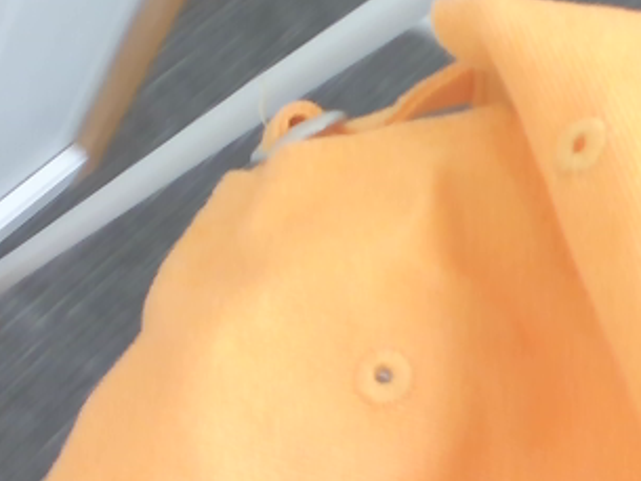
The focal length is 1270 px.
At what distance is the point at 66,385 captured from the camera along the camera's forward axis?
1198 mm

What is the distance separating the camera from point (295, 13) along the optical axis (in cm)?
145.7

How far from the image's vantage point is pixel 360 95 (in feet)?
4.716

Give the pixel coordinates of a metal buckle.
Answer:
(299, 133)

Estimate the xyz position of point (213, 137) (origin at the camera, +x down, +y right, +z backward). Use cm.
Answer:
(-4.7, -4.9, -58.7)

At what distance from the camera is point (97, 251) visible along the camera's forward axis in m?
1.250

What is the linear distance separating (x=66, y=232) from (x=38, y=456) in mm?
467

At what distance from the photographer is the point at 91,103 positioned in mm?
1135

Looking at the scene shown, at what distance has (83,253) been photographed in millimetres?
1243

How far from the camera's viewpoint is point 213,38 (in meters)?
1.401

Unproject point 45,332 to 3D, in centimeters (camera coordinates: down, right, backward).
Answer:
(8.4, -25.3, -120.5)

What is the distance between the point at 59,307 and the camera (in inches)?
47.93
